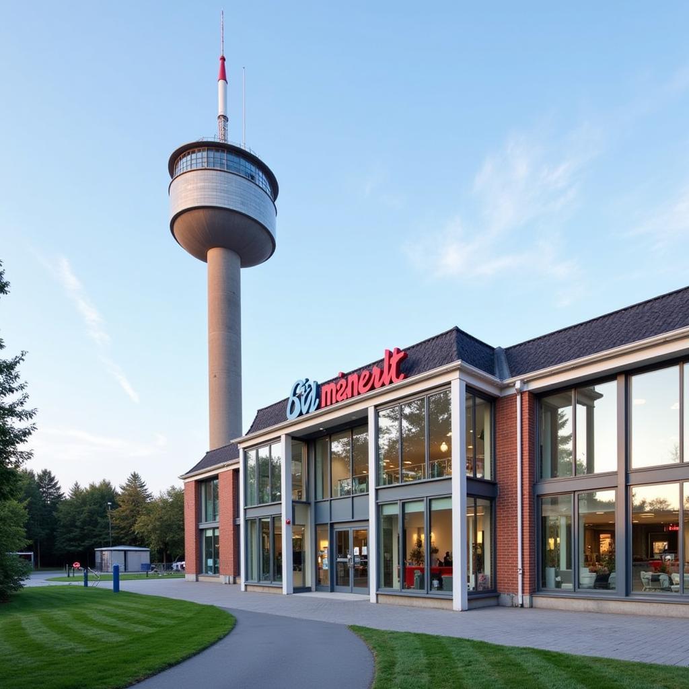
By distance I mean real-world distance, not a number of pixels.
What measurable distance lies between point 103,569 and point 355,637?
141 feet

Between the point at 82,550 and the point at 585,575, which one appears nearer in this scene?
the point at 585,575

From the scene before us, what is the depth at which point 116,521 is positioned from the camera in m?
65.0

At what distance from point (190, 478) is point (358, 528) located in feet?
51.6

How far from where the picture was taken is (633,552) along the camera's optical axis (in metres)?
13.7

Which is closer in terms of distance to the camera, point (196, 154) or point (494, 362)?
point (494, 362)

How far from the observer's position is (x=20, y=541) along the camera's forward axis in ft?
78.9

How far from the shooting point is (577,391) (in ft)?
51.0

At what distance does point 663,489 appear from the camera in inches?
527

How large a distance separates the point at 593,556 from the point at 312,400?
1027 cm

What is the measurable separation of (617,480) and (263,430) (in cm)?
1378

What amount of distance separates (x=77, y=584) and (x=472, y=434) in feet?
80.0

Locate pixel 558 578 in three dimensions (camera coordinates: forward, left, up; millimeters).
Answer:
(15094, -5358, -5881)

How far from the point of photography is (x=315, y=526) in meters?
22.8

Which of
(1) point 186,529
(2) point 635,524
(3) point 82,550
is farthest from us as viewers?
(3) point 82,550

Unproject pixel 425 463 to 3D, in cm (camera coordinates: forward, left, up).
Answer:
(1658, -223, -327)

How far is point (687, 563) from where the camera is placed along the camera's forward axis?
503 inches

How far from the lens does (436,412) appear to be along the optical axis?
1658 cm

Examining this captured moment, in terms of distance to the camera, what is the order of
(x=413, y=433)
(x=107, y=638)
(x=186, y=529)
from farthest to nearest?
(x=186, y=529), (x=413, y=433), (x=107, y=638)

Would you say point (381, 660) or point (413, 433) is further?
point (413, 433)

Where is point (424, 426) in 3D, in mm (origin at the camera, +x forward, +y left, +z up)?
(16750, -2219, -2275)

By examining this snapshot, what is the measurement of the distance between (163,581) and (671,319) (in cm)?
2890

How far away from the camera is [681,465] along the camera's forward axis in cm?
1308
